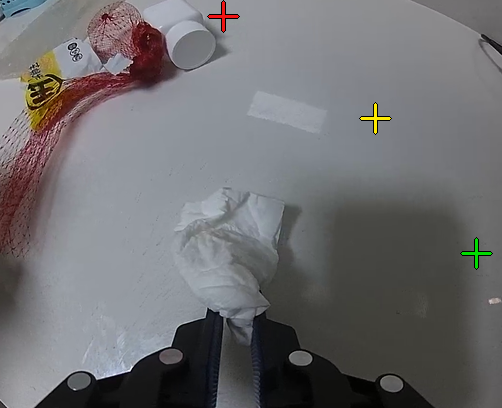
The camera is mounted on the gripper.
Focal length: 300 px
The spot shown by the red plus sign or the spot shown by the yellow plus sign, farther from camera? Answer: the spot shown by the red plus sign
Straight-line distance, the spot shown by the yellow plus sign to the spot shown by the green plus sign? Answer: 11.6 cm
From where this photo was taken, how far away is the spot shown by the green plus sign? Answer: 14.9 cm
